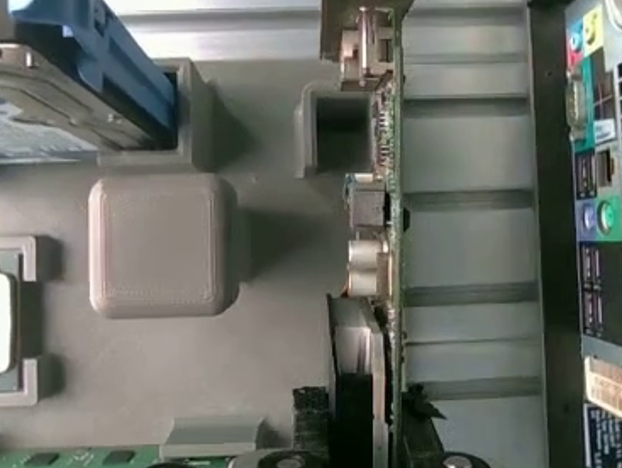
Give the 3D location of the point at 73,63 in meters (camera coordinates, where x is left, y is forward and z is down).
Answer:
(0.051, 0.143, -0.037)

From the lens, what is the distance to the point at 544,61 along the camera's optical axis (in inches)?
10.42

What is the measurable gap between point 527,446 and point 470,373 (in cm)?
3.9

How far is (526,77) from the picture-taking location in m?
0.28

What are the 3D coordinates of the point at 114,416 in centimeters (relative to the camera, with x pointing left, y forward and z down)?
(8.0, 27.5, 7.4)

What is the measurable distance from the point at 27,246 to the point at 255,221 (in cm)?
9.0

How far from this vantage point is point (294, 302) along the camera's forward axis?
27.6 cm

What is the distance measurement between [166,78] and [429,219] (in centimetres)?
12.3

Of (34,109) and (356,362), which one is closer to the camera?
(356,362)

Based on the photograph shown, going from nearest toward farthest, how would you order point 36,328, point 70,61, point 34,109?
point 70,61 < point 34,109 < point 36,328

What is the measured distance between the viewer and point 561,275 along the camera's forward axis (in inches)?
10.39

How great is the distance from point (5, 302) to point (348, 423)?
0.584 feet

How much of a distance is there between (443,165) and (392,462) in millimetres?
174

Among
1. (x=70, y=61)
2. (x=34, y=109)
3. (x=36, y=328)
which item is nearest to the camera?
(x=70, y=61)

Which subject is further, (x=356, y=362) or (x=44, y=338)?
(x=44, y=338)

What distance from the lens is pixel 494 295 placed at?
0.28 m

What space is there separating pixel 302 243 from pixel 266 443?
8.2 cm

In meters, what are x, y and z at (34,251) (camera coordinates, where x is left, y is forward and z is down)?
(0.109, 0.267, 0.007)

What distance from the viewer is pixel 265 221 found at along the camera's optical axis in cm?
27.6

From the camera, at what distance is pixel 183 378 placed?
275 mm

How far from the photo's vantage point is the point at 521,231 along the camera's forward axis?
0.28 meters

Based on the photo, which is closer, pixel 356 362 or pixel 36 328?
pixel 356 362

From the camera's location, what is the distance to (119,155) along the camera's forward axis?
0.23 m
